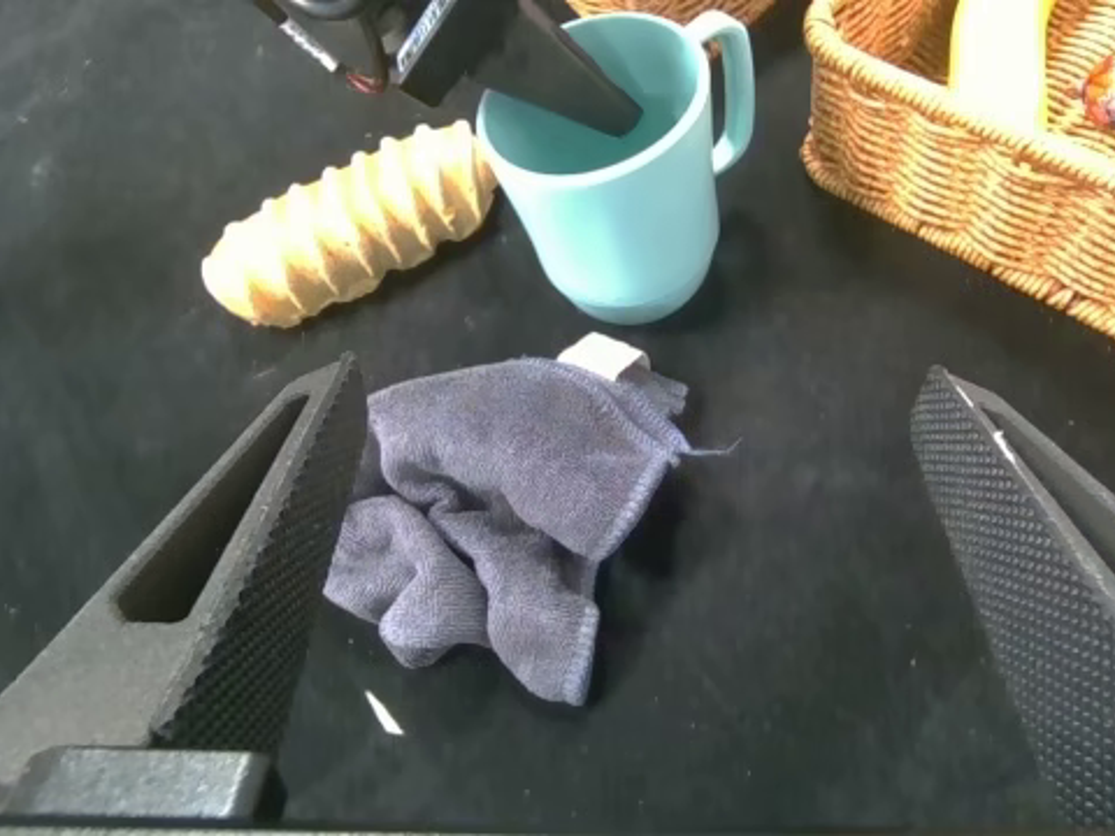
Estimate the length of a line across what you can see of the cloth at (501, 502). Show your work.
Physical size ≈ 13.2 cm
Edge pixels: (411, 664), (593, 340)
Apparent size = √((593 - 411)² + (664 - 340)²) = 372 px
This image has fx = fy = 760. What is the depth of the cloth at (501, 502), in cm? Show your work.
Distance from the camera = focal length × physical size / apparent size = 760 × 13.2 / 372 = 27.0 cm
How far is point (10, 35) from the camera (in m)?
0.579
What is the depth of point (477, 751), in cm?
25.5
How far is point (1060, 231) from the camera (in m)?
0.248
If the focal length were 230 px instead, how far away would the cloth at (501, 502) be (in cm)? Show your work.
Distance from the camera = focal length × physical size / apparent size = 230 × 13.2 / 372 = 8.2 cm
